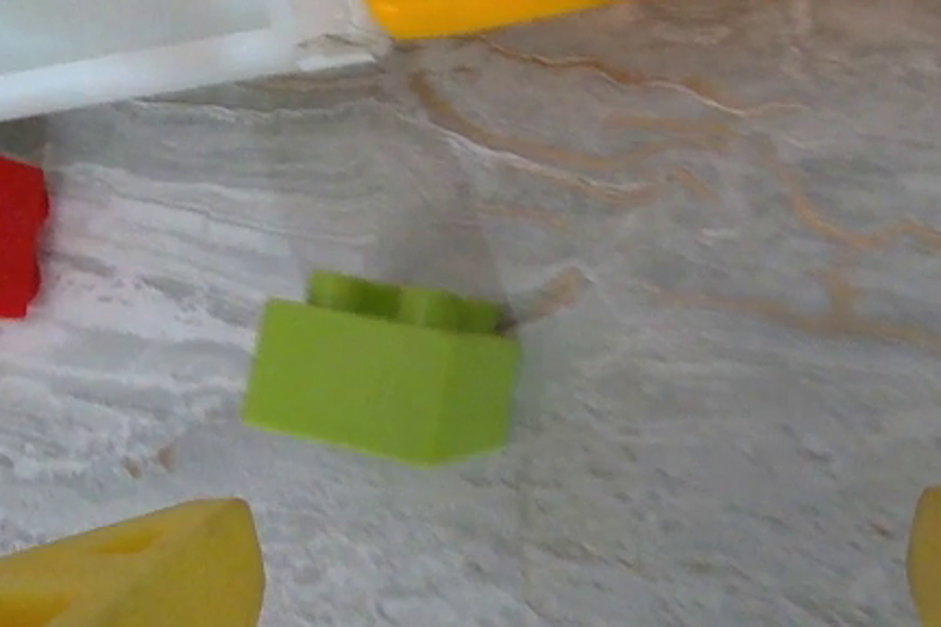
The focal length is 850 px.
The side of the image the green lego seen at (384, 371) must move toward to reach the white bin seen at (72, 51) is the left.
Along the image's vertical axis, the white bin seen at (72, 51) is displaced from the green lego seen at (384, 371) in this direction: up.
